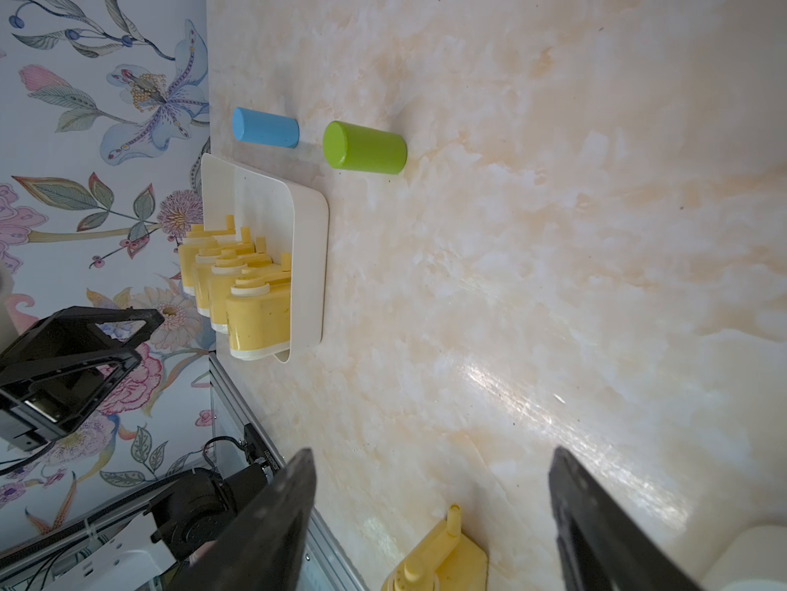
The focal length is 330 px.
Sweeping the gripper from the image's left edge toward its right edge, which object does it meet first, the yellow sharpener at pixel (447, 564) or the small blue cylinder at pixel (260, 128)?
the small blue cylinder
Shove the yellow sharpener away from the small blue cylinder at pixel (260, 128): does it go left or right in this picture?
right
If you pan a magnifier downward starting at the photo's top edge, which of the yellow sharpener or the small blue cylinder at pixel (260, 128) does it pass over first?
the small blue cylinder
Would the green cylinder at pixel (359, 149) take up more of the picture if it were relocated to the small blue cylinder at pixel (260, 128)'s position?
no
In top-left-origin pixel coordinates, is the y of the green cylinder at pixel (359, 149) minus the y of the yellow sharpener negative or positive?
negative
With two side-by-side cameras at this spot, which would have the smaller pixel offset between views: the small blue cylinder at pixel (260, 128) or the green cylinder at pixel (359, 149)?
the small blue cylinder
